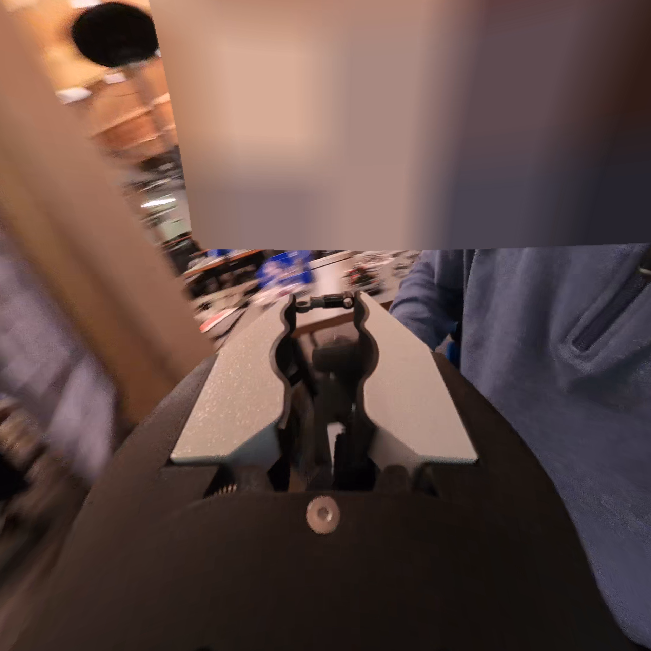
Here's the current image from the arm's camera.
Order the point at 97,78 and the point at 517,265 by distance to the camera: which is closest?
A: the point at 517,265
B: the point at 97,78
A
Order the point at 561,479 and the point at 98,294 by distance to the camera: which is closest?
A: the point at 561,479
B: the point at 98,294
A
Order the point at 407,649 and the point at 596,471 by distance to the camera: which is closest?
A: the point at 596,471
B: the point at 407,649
B
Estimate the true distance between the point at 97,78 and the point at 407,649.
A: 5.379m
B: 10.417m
A
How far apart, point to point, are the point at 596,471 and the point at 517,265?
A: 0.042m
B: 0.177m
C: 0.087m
B
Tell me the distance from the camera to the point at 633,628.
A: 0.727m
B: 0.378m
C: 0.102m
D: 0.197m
D
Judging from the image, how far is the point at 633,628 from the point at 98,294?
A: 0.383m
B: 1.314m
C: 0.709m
C
